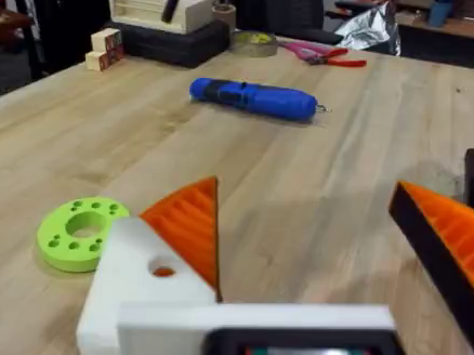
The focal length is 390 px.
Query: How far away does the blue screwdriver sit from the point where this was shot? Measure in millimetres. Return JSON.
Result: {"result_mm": 594}
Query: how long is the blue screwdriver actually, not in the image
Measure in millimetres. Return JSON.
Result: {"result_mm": 227}
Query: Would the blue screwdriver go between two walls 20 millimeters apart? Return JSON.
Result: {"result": false}
